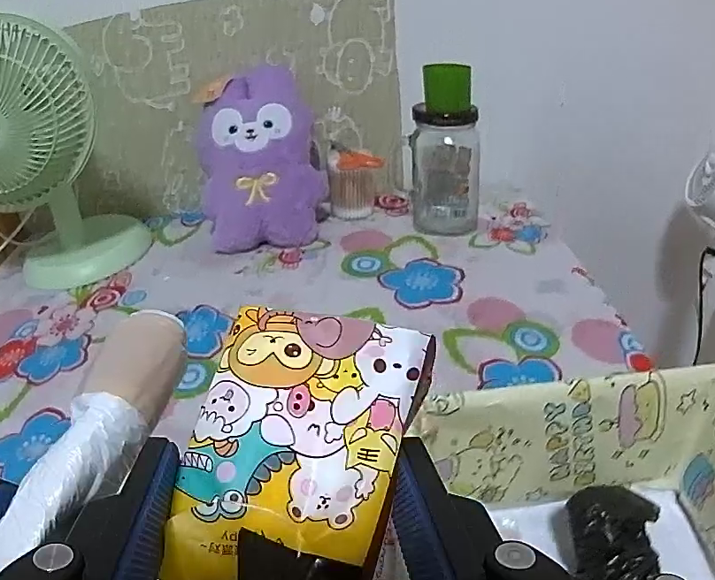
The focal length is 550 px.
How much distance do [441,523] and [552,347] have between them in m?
0.38

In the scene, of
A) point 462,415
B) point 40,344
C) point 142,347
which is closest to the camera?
point 142,347

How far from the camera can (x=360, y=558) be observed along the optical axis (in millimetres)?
99

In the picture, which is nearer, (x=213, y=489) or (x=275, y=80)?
(x=213, y=489)

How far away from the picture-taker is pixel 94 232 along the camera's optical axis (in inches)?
24.65

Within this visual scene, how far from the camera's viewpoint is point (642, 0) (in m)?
0.61

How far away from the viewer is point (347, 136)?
695mm

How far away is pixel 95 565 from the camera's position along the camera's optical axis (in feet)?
0.23

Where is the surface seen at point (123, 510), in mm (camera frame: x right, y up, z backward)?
(-41, -40, -85)

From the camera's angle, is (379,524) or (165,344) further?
(165,344)

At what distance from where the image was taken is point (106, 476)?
115 millimetres

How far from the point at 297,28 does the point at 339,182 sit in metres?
0.20

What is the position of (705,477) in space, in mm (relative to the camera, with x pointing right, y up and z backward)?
(206, -103, -256)

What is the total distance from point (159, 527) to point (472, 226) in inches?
21.95

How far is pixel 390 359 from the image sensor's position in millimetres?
122

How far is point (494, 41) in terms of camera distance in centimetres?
64.1

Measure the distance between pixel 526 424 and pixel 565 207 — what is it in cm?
59.3

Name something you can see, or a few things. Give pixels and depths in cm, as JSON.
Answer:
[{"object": "cartoon-print pack", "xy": [312, 425], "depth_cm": 11.4}]
